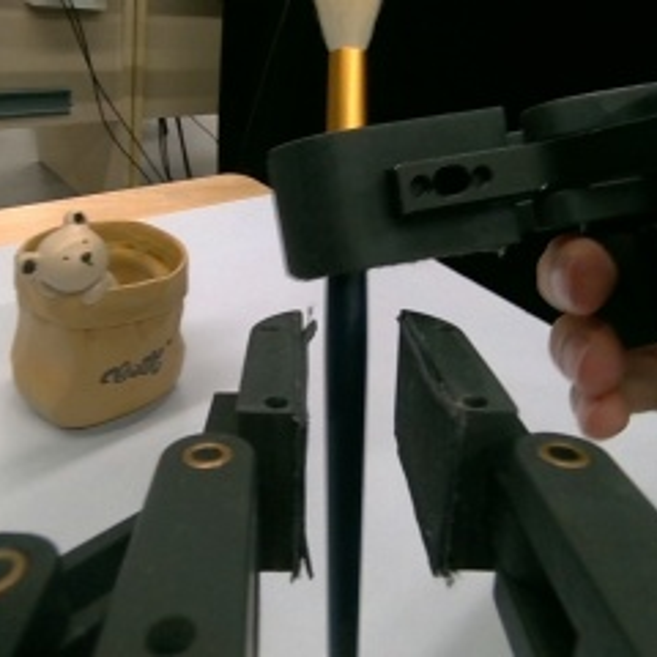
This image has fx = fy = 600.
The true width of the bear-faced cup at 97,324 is 7.2 centimeters.
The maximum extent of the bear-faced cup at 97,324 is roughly 10.2 centimeters.
